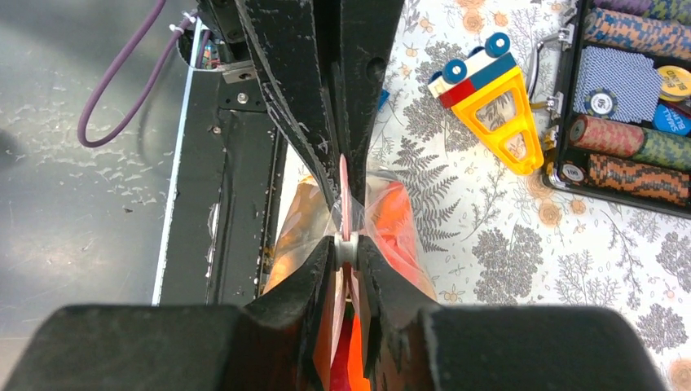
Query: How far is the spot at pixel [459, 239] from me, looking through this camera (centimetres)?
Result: 45.0 cm
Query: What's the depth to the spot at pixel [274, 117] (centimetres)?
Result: 18.2 cm
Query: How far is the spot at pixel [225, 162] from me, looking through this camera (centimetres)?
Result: 46.1 cm
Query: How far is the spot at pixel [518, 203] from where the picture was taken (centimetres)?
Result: 45.5 cm
